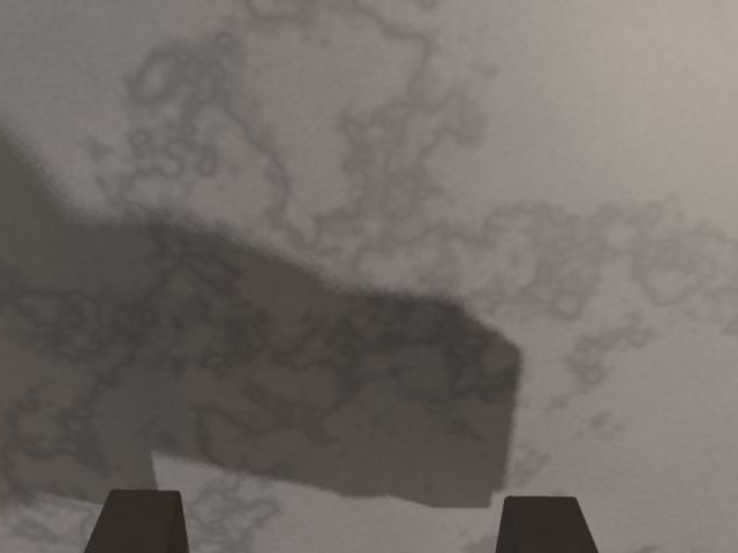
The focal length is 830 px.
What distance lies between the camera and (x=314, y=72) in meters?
0.088

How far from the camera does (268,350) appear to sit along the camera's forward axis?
10.7 cm

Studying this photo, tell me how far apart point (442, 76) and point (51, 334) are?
0.059m

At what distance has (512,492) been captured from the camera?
0.401 ft

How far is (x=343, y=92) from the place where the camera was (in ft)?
0.293

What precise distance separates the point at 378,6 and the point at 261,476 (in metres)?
0.068

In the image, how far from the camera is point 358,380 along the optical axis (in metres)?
0.110

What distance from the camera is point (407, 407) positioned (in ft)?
0.371

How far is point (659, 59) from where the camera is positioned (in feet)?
0.290

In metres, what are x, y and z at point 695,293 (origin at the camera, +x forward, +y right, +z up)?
(0.104, 0.040, -0.002)

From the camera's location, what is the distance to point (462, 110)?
9.1 cm

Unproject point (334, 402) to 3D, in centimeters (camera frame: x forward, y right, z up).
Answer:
(11.2, -0.5, -1.7)

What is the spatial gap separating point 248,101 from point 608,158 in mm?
40

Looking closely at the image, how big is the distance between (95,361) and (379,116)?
0.163 ft

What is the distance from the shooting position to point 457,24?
8.6 cm

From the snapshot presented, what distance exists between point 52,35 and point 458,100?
0.142 feet

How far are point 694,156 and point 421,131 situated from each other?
31 mm

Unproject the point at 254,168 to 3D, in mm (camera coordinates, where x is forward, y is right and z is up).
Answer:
(94, -13, 12)
